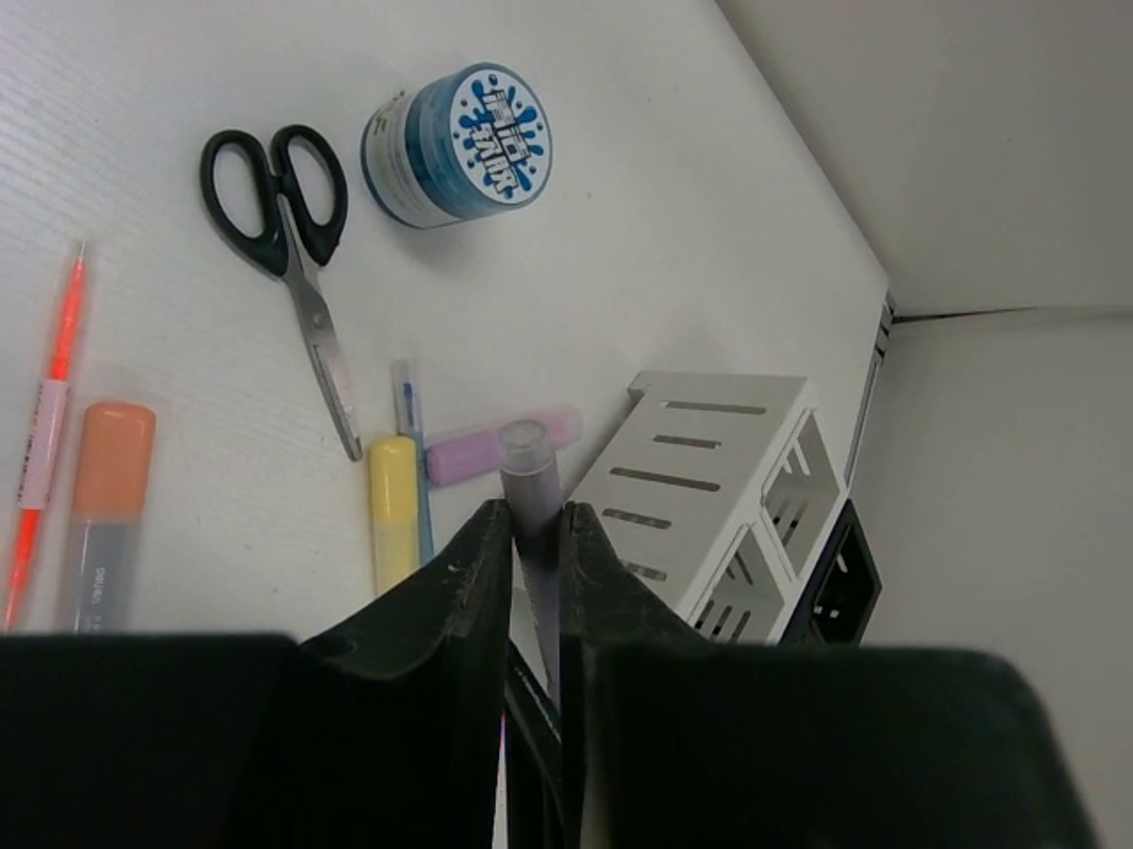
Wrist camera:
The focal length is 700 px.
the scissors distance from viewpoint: 30.5 cm.
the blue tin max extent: 9.2 cm.
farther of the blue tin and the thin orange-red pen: The blue tin.
